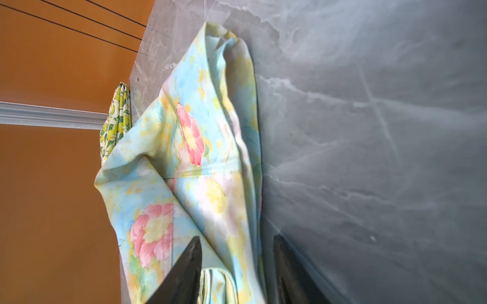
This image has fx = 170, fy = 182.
What is the lateral distance, with direction, from the gripper tips to the cloth at (178, 182)?
I'd say 56 millimetres to the left.
How far back from the lens is the cloth at (178, 182)?
Roughly 166 millimetres from the viewpoint.
